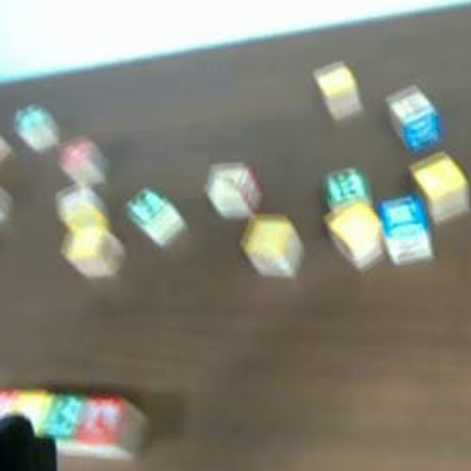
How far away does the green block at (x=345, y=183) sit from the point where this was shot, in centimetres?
About 45 cm.
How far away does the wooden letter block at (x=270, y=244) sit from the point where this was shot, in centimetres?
About 43 cm.
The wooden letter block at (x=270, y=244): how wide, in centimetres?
About 5 cm.
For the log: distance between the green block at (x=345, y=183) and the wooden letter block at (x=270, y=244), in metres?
About 0.08 m.
